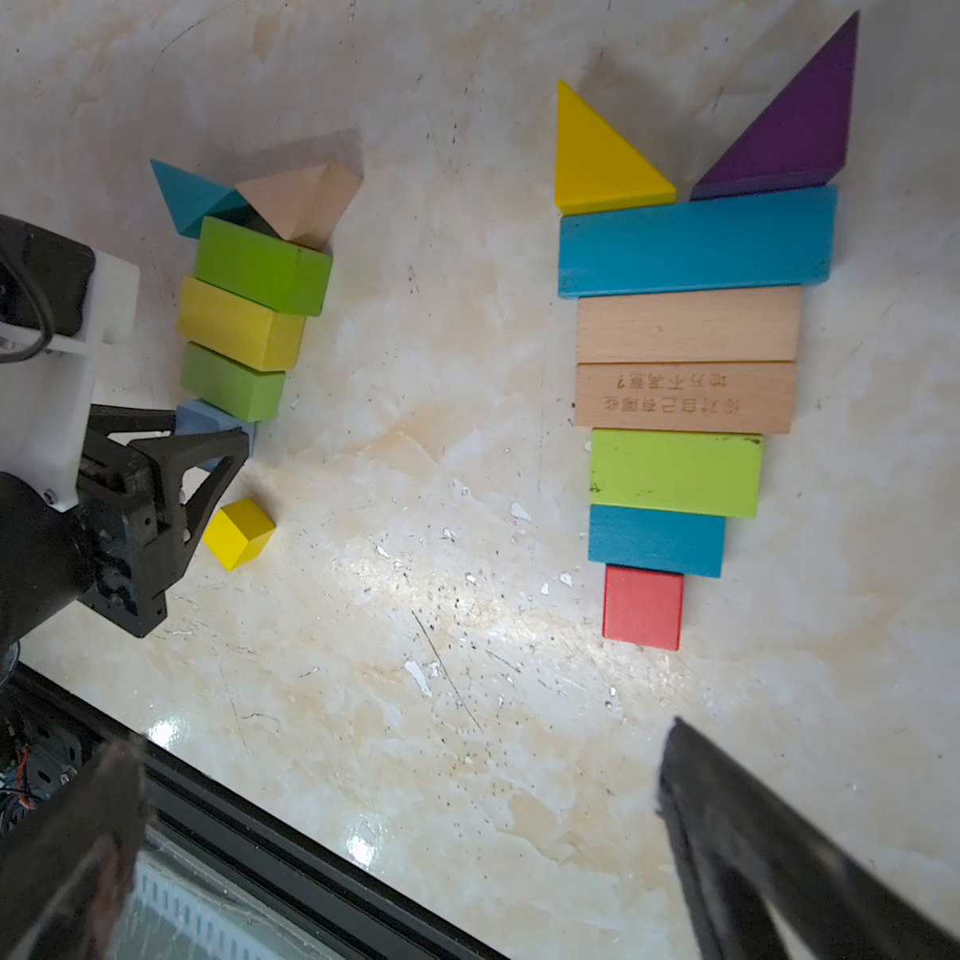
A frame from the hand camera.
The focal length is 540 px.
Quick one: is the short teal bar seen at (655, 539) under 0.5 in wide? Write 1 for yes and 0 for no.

0

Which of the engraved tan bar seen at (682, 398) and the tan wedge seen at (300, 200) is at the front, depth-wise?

The engraved tan bar.

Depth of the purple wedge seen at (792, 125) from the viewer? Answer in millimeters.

About 171 mm.

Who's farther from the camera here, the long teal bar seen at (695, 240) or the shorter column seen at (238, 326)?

The shorter column.

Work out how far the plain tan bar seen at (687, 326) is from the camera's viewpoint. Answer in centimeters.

About 20.4 cm.

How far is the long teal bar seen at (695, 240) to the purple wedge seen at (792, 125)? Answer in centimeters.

About 4.0 cm.

